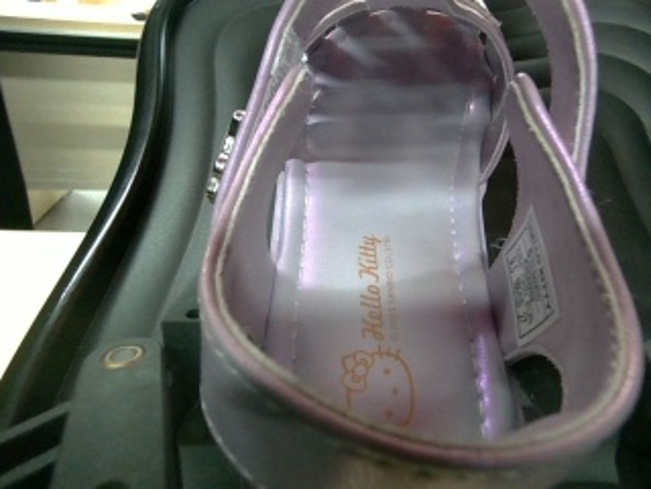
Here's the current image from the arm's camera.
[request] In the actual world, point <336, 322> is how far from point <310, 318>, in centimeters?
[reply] roughly 0.6 centimeters
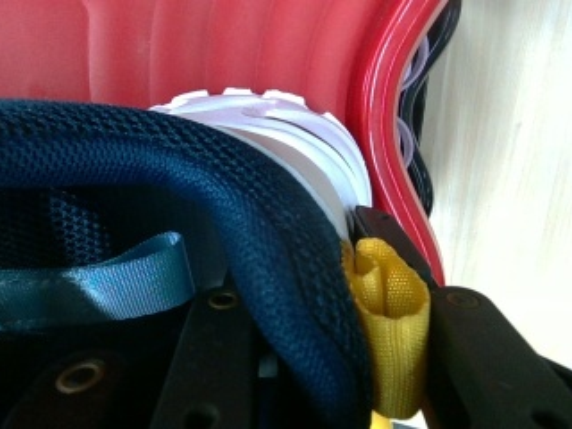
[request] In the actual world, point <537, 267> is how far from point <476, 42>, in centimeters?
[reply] roughly 25.2 centimeters
